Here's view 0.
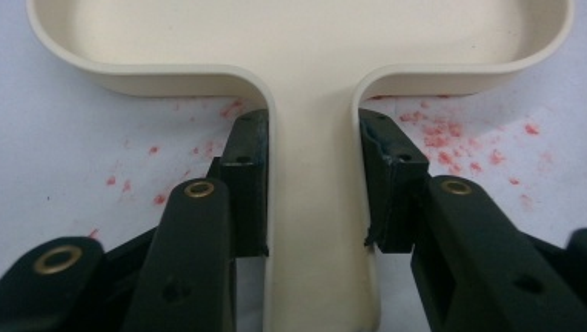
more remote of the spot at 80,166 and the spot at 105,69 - The spot at 80,166.
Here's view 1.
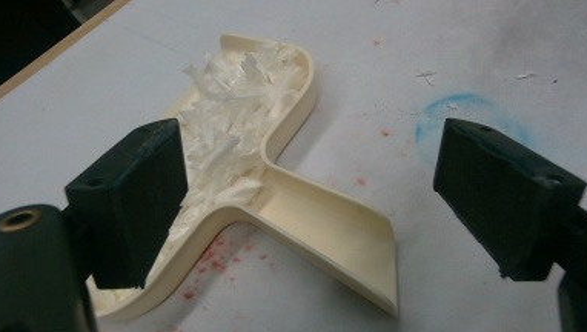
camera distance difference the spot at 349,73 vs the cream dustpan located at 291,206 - 1.5 in.
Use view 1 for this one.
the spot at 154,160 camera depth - 3.4 in.
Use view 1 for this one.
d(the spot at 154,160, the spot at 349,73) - 5.6 in.
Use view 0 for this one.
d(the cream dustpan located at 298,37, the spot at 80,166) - 3.3 in.
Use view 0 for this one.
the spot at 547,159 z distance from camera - 4.4 in.
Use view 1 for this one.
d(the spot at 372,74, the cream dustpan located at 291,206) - 3.6 in.
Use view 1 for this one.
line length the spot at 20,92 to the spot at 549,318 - 17.1 in.
